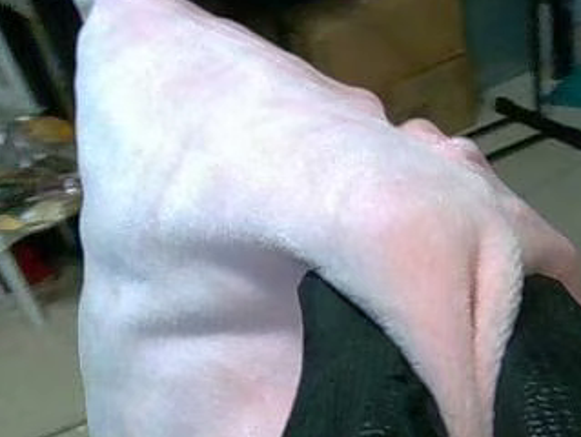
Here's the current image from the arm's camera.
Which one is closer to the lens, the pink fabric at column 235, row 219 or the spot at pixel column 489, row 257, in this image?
spot at pixel column 489, row 257
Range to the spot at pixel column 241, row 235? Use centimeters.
10.5
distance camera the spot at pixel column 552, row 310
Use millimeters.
74
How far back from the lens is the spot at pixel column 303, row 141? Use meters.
0.105
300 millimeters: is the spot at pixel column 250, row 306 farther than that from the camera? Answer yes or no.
No.
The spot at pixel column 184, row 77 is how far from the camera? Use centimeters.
14.5
